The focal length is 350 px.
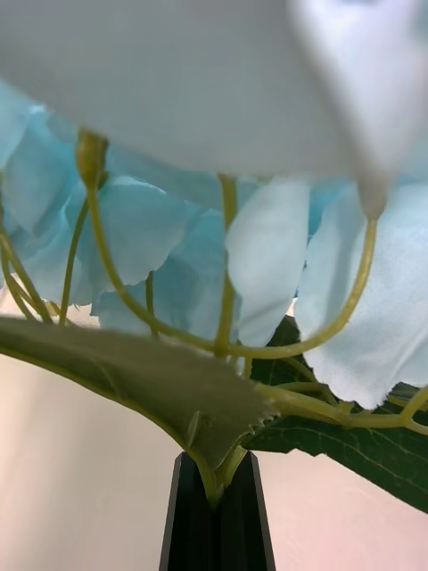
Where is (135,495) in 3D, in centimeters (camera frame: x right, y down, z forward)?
(-5.4, 15.2, 25.2)

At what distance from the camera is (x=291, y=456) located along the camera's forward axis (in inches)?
9.25

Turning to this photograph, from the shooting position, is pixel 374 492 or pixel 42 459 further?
pixel 42 459

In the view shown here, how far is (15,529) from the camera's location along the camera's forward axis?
26.6 cm

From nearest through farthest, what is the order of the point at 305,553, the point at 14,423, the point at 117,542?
the point at 305,553
the point at 117,542
the point at 14,423

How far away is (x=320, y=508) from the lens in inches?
8.75

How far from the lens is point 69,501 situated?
0.860ft

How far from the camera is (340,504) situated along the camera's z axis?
8.68 inches

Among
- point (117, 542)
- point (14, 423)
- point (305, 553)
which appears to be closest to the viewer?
point (305, 553)

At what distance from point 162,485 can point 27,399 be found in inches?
5.43

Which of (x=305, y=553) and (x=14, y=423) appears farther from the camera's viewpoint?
(x=14, y=423)

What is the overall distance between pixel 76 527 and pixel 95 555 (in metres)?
0.02

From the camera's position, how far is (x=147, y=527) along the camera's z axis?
244 mm

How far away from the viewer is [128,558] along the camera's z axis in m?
0.24

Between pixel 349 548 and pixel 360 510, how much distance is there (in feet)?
0.07

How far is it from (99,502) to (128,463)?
0.04m

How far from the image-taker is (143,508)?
0.25 m

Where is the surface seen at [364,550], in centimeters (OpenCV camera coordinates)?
(9.4, 16.1, 21.1)

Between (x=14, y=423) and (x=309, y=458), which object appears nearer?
(x=309, y=458)

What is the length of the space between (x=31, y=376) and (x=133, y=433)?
107 millimetres

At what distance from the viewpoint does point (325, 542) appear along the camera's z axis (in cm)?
21.7

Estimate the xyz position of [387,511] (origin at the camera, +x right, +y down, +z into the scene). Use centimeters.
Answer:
(10.9, 13.9, 21.3)
